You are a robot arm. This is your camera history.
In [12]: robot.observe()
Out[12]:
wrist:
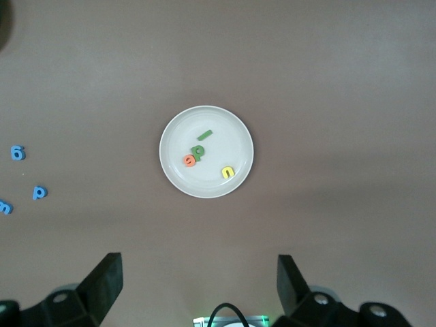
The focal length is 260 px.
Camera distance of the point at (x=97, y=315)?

4.7 inches

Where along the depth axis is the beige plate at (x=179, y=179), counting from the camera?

22.9 inches

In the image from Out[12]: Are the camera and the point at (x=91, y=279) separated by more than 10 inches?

No

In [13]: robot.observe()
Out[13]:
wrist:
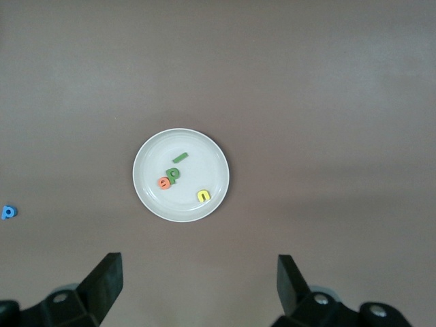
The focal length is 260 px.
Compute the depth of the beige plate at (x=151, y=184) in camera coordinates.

22.2 inches

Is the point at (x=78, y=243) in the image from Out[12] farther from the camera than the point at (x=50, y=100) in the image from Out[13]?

Yes

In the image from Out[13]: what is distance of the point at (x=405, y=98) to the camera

20.9 inches

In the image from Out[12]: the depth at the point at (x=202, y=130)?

22.2 inches

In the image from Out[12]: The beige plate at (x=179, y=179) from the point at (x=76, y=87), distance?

11.5 inches

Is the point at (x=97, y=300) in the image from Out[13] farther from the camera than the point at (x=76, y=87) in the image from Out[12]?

No

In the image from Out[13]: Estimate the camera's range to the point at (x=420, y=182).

22.2 inches

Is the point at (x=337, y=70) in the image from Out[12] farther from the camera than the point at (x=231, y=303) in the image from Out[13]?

No

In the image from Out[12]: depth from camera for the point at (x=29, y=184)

23.9 inches

